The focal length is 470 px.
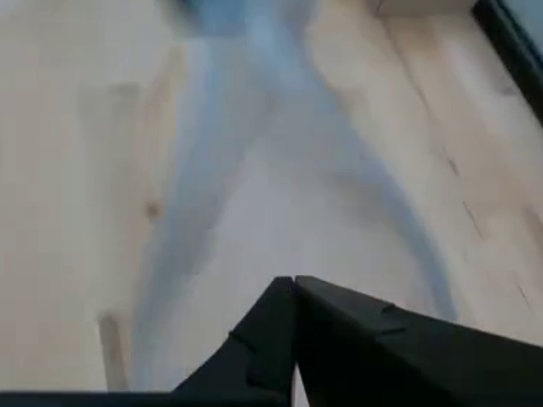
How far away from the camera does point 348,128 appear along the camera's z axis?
1.121ft

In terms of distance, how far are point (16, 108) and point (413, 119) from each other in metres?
0.28

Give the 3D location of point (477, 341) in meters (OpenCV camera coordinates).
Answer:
(0.027, 0.018, 0.062)

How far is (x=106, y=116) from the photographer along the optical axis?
0.30m

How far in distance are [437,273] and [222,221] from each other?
0.461 ft

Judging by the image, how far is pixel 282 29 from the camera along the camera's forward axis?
1.235 ft

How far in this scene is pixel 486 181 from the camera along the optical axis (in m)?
0.35

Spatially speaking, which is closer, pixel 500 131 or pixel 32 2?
pixel 32 2

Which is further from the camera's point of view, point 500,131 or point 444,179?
point 500,131

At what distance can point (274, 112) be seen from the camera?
1.093 feet

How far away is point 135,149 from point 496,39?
1.097 ft

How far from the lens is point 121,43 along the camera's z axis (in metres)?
0.33

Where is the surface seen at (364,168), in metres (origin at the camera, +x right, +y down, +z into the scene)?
(0.064, -0.024, 0.327)

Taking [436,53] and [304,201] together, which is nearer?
[304,201]

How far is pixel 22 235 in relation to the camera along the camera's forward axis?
0.25 metres

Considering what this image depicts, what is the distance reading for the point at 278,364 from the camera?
6.5 centimetres

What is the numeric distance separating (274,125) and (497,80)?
0.692 ft
